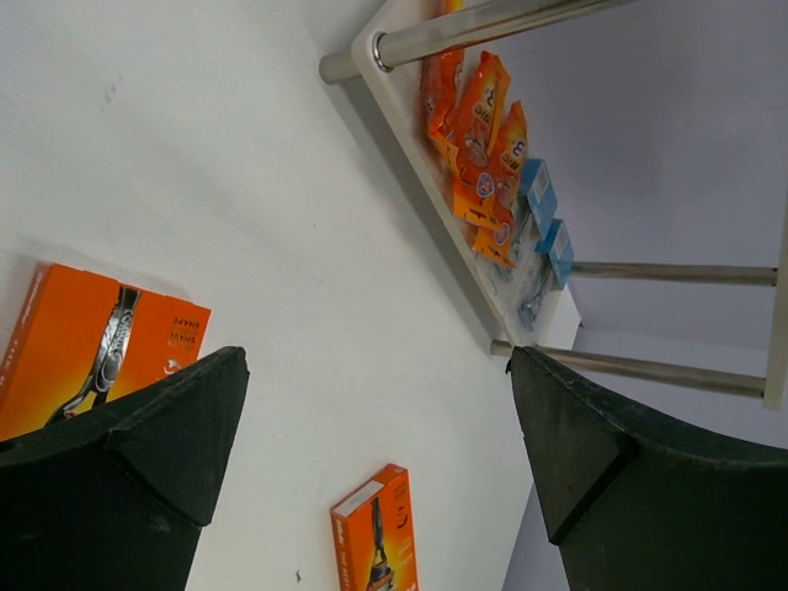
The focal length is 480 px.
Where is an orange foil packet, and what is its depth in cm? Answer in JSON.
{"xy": [510, 153], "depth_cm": 54.0}
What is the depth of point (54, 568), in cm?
6.9
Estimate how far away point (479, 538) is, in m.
0.739
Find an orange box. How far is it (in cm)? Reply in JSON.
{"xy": [373, 517], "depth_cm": 48.6}
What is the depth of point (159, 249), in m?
0.317
